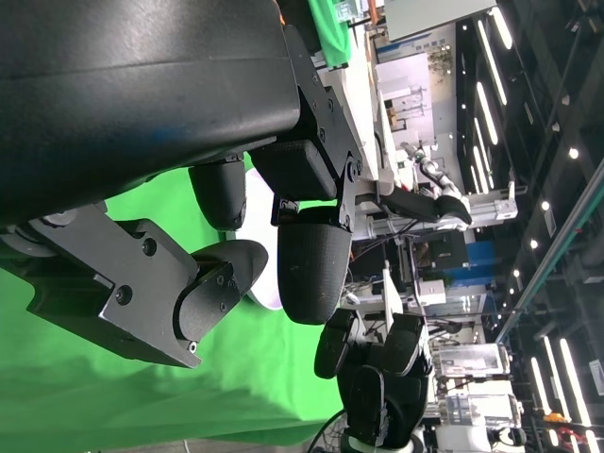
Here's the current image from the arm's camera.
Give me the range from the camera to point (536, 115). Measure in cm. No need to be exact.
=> It's about 489 cm away.
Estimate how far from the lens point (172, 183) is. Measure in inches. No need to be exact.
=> Close to 15 in.
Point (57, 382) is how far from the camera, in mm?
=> 258 mm from the camera.
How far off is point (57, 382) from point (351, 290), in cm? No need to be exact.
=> Looks like 311 cm.
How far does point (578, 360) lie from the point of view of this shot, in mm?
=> Close to 4634 mm.
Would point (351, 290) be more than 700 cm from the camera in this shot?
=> No.
